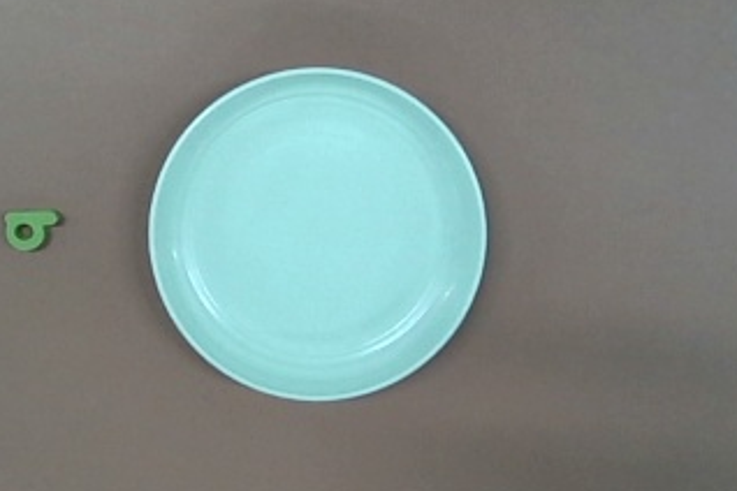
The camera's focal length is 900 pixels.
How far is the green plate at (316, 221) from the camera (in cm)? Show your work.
Physical span ≈ 19.9 cm
Edge pixels: (199, 352), (435, 116)
Span in pixels = √((435 - 199)² + (352 - 116)²) = 334 px
Depth = focal length × physical span / span in pixels = 900 × 19.9 / 334 = 53.6 cm
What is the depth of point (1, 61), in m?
0.542
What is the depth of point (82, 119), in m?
0.546
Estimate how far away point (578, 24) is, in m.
0.527
